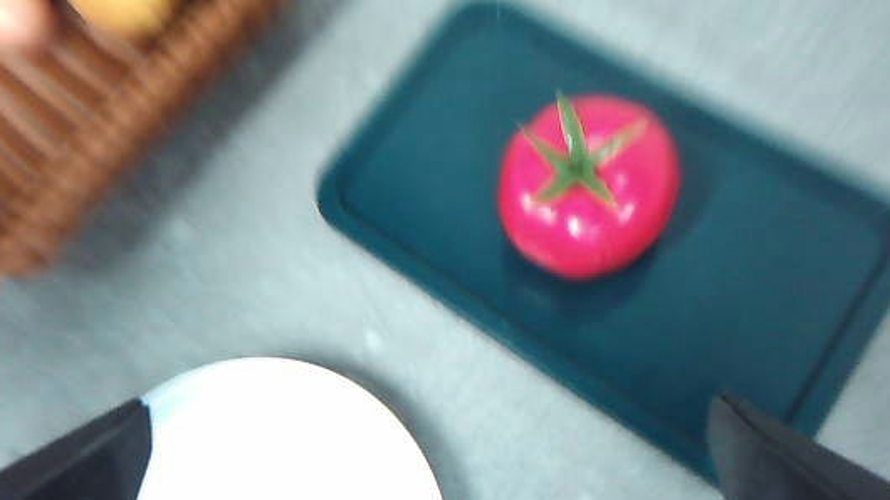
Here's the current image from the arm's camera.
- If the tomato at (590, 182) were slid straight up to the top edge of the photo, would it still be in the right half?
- yes
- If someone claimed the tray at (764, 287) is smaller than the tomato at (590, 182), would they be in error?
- yes
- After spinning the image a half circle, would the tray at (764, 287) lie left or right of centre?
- left
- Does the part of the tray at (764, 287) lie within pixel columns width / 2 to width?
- yes
